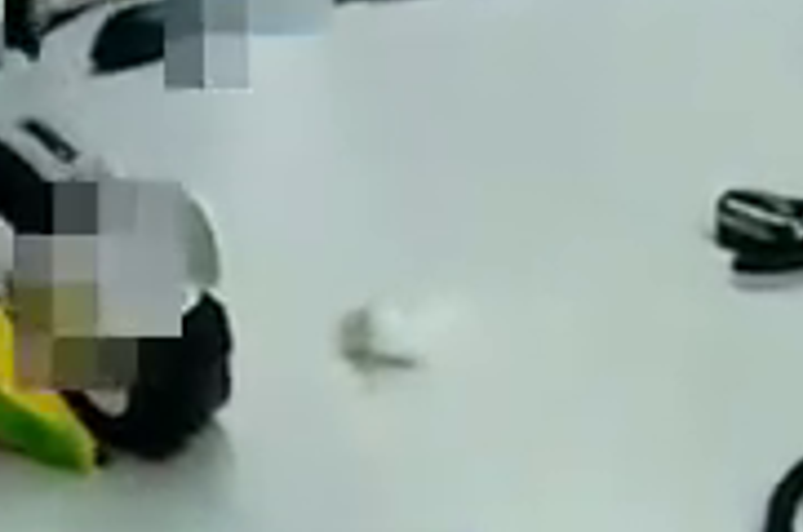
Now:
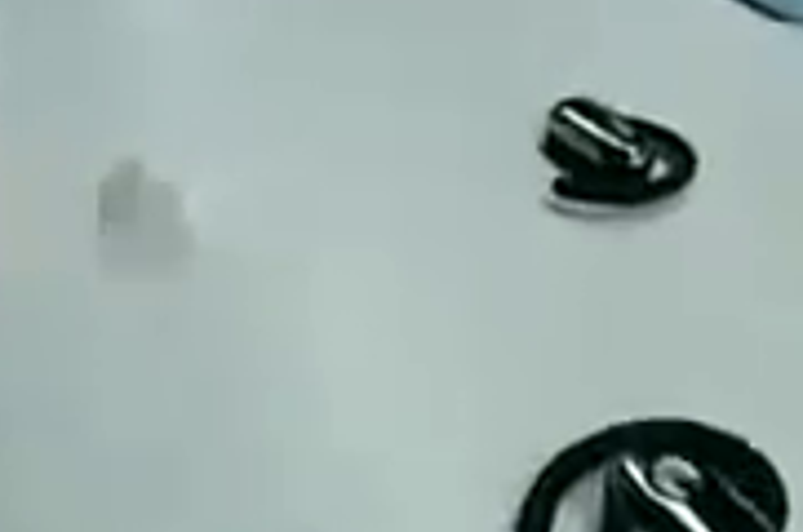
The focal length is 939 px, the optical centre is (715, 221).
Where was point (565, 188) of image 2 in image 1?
[742, 265]
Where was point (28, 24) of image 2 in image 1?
[216, 213]
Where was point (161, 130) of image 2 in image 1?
[371, 281]
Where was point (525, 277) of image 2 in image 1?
[722, 342]
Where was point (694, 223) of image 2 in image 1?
out of view
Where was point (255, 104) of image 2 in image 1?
[449, 246]
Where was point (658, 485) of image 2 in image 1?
out of view
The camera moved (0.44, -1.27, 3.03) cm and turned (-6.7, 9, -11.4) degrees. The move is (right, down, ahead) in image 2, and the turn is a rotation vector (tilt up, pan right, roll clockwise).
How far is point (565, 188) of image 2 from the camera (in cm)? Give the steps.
Match in image 1: (742, 265)
Lens distortion: small
Without the rotation = (742, 265) rotated by (6.7, -9, 11.4) degrees = (596, 145)
Shift in y = 145 - 188 = -43 px
Pixels from centre = 145 - 221 = -76 px
Depth = (focal length × move down - pixels from centre × move ahead) / shift = (939 × (-1.27) - (-76) × 3.03) / (-43) = (-1192.53 - (-230.28)) / (-43) = -962.25 / (-43) = 22.4 cm
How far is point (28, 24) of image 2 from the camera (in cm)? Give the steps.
Match in image 1: (216, 213)
Lens distortion: too large to triangulate
Depth by eye ≈ 24.0 cm
